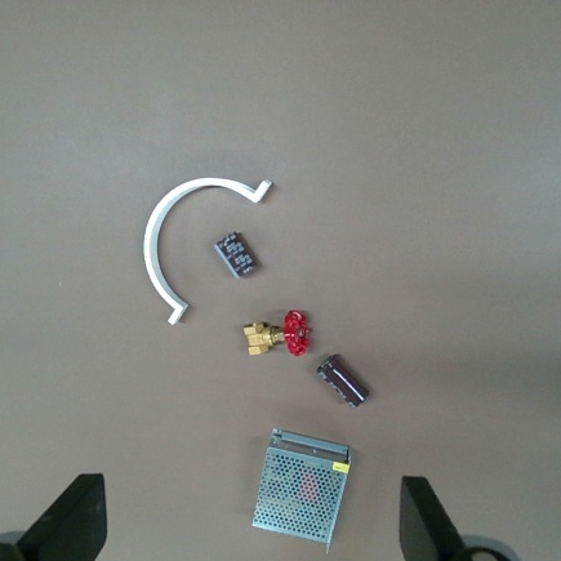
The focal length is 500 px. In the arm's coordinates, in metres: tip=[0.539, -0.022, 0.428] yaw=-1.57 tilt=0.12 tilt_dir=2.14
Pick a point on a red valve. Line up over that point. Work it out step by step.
Red valve: pixel (295, 329)
Spot straight below the gripper: (313, 310)
Error right in the picture ~ -0.018 m
Error up in the picture ~ -0.014 m
Picture right, in the arm's axes = (cos(yaw), sin(yaw)) = (cos(-1.57), sin(-1.57)) = (0.001, -1.000)
Picture up, in the arm's axes = (-sin(yaw), cos(yaw)) = (1.000, 0.001)
Move = error right * picture right + error up * picture up = -0.018 * (0.001, -1.000) + (-0.014) * (1.000, 0.001) = (-0.014, 0.018) m
Goal = tip + move = (0.539, -0.022) + (-0.014, 0.018) = (0.525, -0.004) m
Distance to move = sqrt((-0.014)**2 + 0.018**2) = 0.023 m
Lined up already (within 0.02 m)? 0.023 >= 0.02, so no
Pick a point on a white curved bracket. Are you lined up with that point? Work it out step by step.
White curved bracket: pixel (255, 194)
Spot straight below the gripper: (313, 310)
Error right in the picture ~ -0.060 m
Error up in the picture ~ 0.134 m
Picture right, in the arm's axes = (cos(yaw), sin(yaw)) = (cos(-1.57), sin(-1.57)) = (0.001, -1.000)
Picture up, in the arm's axes = (-sin(yaw), cos(yaw)) = (1.000, 0.001)
Move = error right * picture right + error up * picture up = -0.060 * (0.001, -1.000) + 0.134 * (1.000, 0.001) = (0.134, 0.060) m
Goal = tip + move = (0.539, -0.022) + (0.134, 0.060) = (0.673, 0.038) m
Distance to move = sqrt(0.134**2 + 0.060**2) = 0.147 m
Lined up (within 0.02 m)? 0.147 >= 0.02, so no
